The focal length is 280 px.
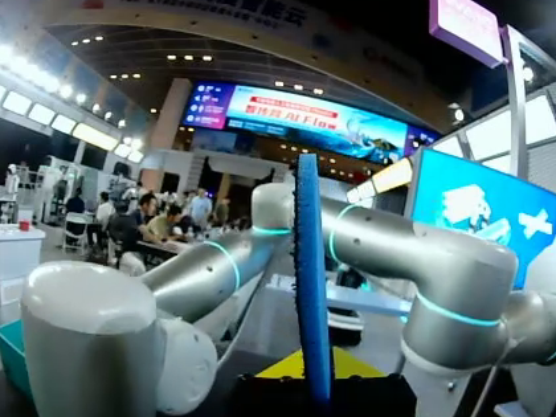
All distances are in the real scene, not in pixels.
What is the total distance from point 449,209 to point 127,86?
7.795 meters

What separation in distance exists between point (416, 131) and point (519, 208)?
5.200 metres

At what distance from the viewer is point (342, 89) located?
5.457 m

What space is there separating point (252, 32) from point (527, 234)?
492.9cm

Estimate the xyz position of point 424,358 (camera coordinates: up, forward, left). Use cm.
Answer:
(-17.9, 26.9, -17.2)

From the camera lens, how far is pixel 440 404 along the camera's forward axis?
64.55 inches

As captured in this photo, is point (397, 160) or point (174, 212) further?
point (397, 160)

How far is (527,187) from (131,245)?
355.3 centimetres

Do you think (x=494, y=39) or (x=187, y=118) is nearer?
(x=494, y=39)

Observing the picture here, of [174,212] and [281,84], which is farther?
[281,84]

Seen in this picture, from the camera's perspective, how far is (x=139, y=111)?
6.415 meters

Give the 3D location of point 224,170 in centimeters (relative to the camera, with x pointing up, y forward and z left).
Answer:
(90.5, 645.8, 126.4)

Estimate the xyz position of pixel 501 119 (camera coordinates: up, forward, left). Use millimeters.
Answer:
(1138, 2366, -2491)

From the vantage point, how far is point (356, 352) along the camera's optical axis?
106.42 inches

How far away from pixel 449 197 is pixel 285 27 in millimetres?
4463

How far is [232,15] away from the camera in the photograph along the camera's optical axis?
4204 millimetres

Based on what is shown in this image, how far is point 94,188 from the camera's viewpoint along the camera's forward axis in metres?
5.333

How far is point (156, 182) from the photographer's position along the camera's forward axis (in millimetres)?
6244

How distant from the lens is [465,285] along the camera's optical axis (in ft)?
0.813

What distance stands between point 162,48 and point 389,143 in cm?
561.5

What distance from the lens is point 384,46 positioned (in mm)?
4485

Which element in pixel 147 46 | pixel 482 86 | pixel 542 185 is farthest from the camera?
pixel 147 46

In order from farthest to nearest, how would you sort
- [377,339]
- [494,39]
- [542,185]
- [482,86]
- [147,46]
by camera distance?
1. [147,46]
2. [482,86]
3. [377,339]
4. [542,185]
5. [494,39]
